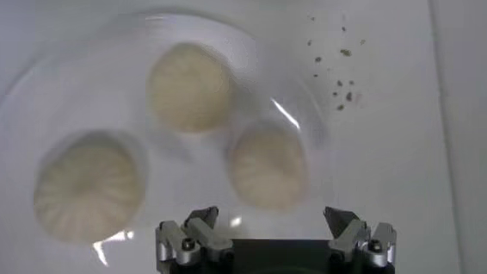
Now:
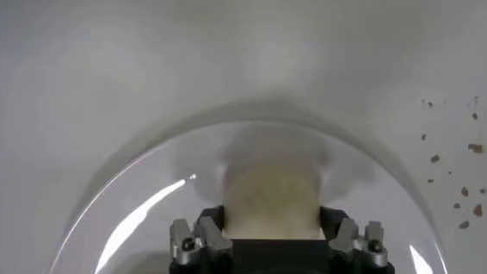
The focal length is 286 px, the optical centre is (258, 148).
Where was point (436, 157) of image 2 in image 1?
[319, 58]
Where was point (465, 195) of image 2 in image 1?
[340, 85]
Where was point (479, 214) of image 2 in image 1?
[349, 99]
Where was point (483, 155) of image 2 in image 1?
[351, 57]
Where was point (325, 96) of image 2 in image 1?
[232, 7]
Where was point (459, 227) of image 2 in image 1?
[337, 109]
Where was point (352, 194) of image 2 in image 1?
[257, 81]
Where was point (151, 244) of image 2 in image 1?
[87, 127]
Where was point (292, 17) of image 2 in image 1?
out of view
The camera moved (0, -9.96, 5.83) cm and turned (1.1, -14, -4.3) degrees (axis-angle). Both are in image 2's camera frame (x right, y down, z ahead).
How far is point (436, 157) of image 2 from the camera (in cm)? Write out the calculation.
In image 1: (319, 58)
Lens distortion: small
With the camera's turn undone = (319, 58) rotated by (-1.1, 14, 4.3) degrees = (404, 64)
Disparity in y = 64 - 157 = -93 px
Pixels from centre = 64 - 148 = -84 px
Depth = (focal length × move down - pixels from centre × move ahead) / disparity = (286 × (-9.96) - (-84) × 5.83) / (-93) = (-2848.56 - (-489.72)) / (-93) = -2358.84 / (-93) = 25.4 cm
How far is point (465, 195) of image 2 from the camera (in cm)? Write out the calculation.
In image 1: (340, 85)
Lens distortion: small
With the camera's turn undone = (340, 85) rotated by (-1.1, 14, 4.3) degrees = (428, 94)
Disparity in y = 94 - 195 = -101 px
Pixels from centre = 94 - 148 = -54 px
Depth = (focal length × move down - pixels from centre × move ahead) / disparity = (286 × (-9.96) - (-54) × 5.83) / (-101) = (-2848.56 - (-314.82)) / (-101) = -2533.74 / (-101) = 25.1 cm
